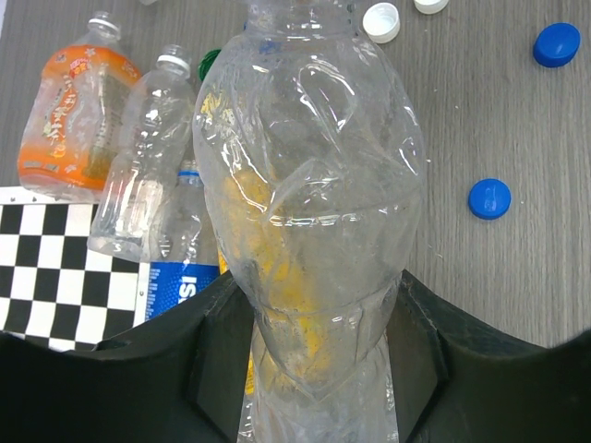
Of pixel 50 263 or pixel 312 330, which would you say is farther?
pixel 50 263

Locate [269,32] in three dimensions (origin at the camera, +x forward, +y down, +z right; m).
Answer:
(0.090, -0.042, -0.006)

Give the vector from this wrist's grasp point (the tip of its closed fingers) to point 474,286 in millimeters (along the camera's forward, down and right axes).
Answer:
(142, 31, 127)

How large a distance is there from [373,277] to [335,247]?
0.014 m

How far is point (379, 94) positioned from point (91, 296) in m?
0.430

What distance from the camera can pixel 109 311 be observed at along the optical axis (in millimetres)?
423

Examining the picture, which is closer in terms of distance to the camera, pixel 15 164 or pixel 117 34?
pixel 117 34

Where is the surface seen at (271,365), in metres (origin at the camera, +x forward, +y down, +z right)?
(0.115, 0.041, -0.007)

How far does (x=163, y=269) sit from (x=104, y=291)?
0.135 metres

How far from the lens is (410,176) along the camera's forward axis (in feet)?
0.306

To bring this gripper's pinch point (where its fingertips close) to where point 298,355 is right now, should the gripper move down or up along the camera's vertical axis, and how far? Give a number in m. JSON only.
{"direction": "down", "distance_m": 0.017}

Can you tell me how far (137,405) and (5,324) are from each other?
20.82 inches

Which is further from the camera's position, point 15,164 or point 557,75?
point 15,164

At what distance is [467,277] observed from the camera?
0.964 feet

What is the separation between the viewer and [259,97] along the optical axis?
0.300 feet

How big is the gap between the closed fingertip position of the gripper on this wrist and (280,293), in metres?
0.052

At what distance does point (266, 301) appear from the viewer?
0.101 meters

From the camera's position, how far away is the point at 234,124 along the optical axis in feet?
0.307

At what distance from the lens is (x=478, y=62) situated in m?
0.314

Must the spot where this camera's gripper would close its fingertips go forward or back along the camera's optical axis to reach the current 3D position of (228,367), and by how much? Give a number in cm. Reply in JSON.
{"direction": "back", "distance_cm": 4.1}

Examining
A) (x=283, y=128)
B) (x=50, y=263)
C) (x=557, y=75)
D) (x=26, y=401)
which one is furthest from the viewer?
(x=50, y=263)

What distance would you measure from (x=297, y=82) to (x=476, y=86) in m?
0.279

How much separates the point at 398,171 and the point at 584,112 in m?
0.276

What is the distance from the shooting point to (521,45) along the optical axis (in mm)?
303

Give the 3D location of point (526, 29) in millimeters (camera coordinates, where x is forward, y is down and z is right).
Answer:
(303, -154, 185)

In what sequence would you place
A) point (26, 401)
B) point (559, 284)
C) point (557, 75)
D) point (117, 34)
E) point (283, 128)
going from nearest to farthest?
point (26, 401)
point (283, 128)
point (559, 284)
point (557, 75)
point (117, 34)

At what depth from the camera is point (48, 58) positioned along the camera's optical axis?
52.4 cm
